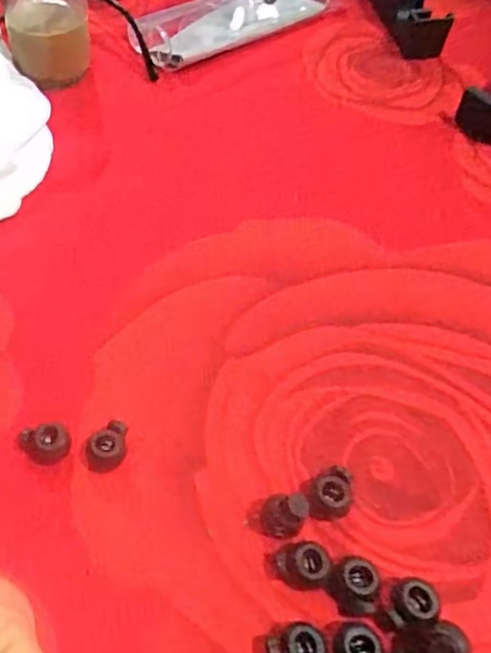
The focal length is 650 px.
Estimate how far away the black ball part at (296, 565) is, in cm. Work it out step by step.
Edge pixels: (267, 564), (333, 564)
Physical size ≈ 2.3 cm
Apparent size = 333 - 267 = 66 px
Distance = focal length · physical size / apparent size = 650 · 2.3 / 66 = 22.7 cm
